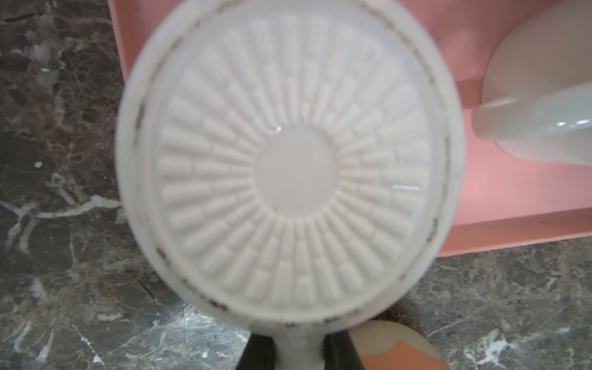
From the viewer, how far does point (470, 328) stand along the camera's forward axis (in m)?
0.17

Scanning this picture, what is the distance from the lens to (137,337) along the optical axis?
160 millimetres

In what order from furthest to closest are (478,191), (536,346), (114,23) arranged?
(536,346), (478,191), (114,23)

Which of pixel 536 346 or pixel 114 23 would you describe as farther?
pixel 536 346

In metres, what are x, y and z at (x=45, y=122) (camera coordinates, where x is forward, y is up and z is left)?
(0.135, 0.035, 0.148)

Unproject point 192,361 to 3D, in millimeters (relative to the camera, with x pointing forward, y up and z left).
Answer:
(164, -117, 74)

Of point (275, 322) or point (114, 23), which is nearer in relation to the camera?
point (275, 322)

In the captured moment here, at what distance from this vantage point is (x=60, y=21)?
126 millimetres

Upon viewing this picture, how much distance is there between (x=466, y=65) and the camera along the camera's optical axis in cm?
13.3

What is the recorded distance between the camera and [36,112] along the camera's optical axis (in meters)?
0.13

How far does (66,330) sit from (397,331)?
8.64 inches

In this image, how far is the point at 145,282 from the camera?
0.503ft

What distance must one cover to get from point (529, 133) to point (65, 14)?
9.24 inches

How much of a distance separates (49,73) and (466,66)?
0.25m

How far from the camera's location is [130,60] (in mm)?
120

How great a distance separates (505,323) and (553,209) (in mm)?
86

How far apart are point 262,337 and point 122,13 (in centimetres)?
15.8

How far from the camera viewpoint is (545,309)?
0.546 ft

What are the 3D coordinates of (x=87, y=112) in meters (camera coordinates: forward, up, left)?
(0.135, 0.040, 0.124)

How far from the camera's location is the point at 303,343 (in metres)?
0.06

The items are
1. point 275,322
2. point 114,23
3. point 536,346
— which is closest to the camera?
point 275,322

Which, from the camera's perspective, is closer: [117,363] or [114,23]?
[114,23]

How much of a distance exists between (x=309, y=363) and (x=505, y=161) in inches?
6.56
